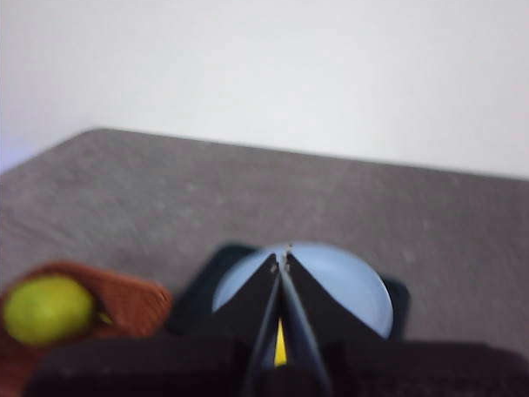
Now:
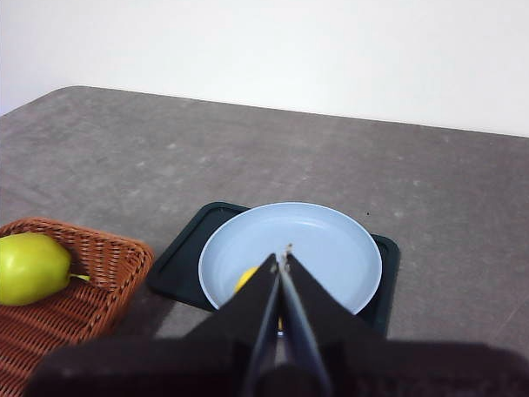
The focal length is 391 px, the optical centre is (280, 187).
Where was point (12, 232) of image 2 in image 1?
[41, 273]
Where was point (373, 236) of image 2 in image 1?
[383, 277]
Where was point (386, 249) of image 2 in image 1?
[396, 291]
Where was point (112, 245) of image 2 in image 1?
[132, 288]
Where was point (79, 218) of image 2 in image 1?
[102, 259]
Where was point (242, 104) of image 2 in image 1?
[257, 146]
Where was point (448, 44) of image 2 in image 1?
[453, 92]
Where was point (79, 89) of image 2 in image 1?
[104, 132]
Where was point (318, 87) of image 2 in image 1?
[330, 131]
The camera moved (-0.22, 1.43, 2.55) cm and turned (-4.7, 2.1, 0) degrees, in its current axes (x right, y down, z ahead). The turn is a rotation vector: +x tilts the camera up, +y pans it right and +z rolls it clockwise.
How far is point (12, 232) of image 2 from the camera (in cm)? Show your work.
Match in image 1: (41, 273)
Lens distortion: small
Without the rotation = (41, 273) rotated by (4.7, -2.1, 0) degrees = (25, 241)
Parallax in x = 25 − 12 = 13 px
Pixels from centre = 25 − 280 = -255 px
Depth = (focal length × move right − pixels from centre × move ahead) / parallax = (391 × (-0.22) − (-255) × 2.55) / 13 = (-86.02 − (-650.25)) / 13 = 564.23 / 13 = 43.4 cm
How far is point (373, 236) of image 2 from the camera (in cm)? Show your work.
Match in image 1: (383, 277)
Lens distortion: small
Without the rotation = (383, 277) rotated by (4.7, -2.1, 0) degrees = (366, 243)
Parallax in x = 366 − 373 = -7 px, too small to triangulate
Depth ≈ 48.8 cm
